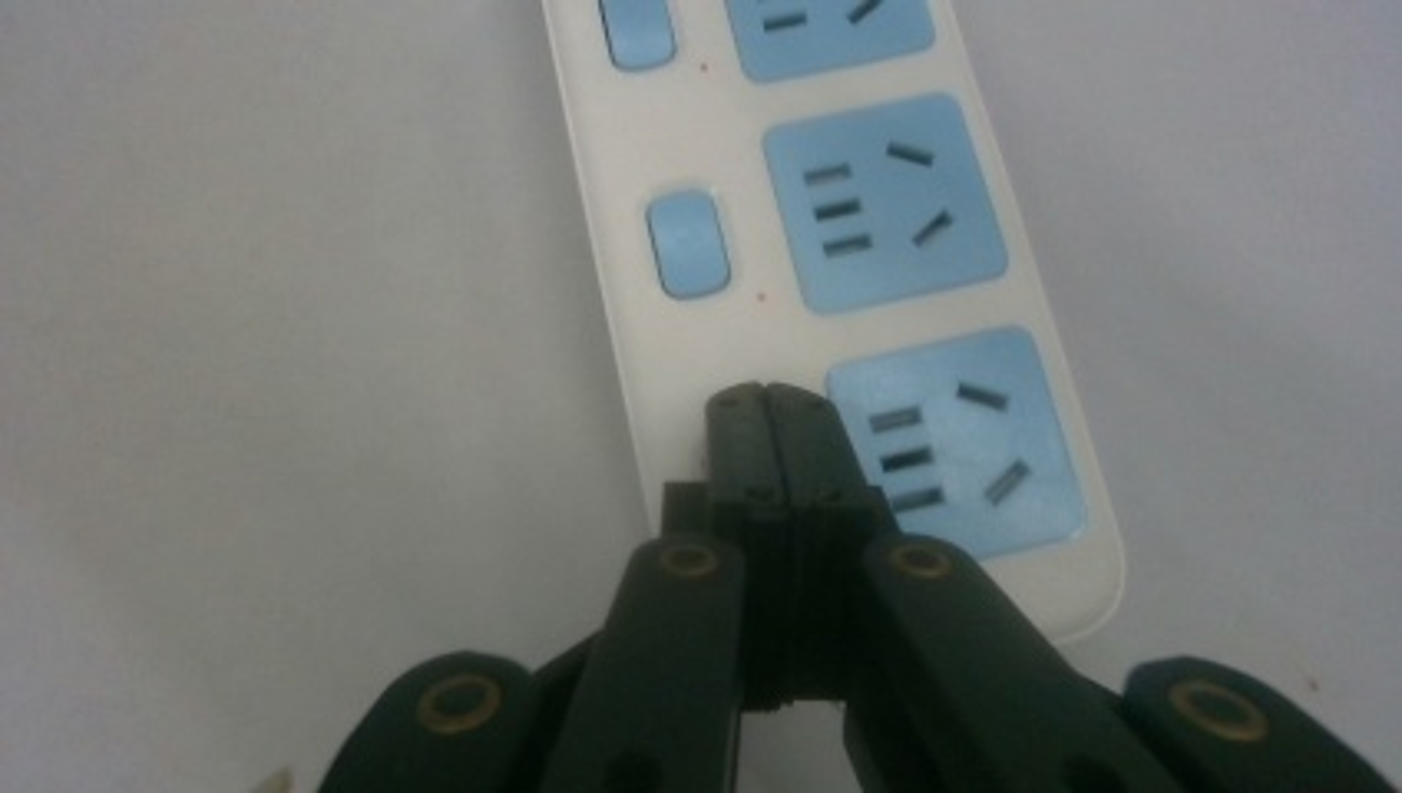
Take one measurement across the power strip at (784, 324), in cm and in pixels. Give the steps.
True span: about 6.9 cm
Endpoints: (619, 359), (1037, 272)
Apparent span = sqrt((1037 - 619)^2 + (359 - 272)^2) = 427 px
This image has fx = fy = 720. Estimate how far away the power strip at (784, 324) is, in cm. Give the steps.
Depth = focal length * true span / apparent span = 720 * 6.9 / 427 = 11.6 cm
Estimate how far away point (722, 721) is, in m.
0.05
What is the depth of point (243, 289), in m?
0.15
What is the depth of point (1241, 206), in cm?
15.0
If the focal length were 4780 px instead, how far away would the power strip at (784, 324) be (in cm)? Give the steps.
Depth = focal length * true span / apparent span = 4780 * 6.9 / 427 = 77.2 cm
